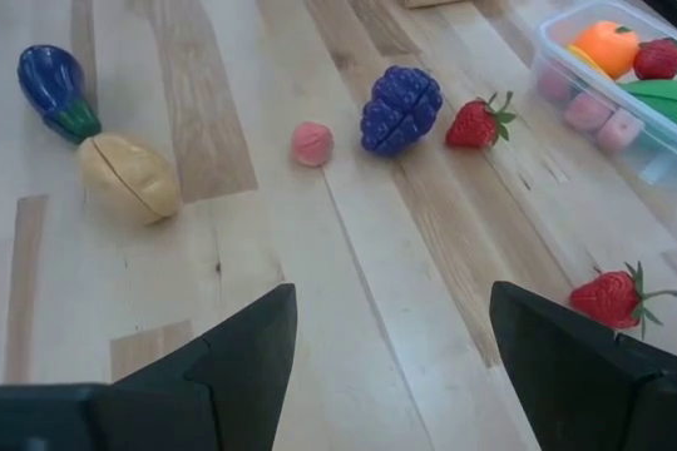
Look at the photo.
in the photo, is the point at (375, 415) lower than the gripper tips Yes.
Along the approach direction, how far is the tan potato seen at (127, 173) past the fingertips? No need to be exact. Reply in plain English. The tan potato seen at (127, 173) is 109 millimeters ahead.
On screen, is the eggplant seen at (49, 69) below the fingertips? No.
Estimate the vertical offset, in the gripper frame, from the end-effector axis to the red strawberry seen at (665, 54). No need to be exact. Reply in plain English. In the tool frame, the vertical correction needed to align with the red strawberry seen at (665, 54) is 72 millimeters up.
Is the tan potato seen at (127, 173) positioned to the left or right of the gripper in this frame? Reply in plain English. Left, no doubt.
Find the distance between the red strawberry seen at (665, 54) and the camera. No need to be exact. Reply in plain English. Roughly 305 millimeters.
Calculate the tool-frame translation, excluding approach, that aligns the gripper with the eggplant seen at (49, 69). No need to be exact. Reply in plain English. To center the eggplant seen at (49, 69) on the tool axis, the gripper moves 202 millimeters left and 60 millimeters up.
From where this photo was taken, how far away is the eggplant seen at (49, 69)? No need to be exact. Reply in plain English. The camera is 252 millimeters from the eggplant seen at (49, 69).
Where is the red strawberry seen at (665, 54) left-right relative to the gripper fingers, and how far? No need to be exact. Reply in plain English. Maybe 223 millimeters right.
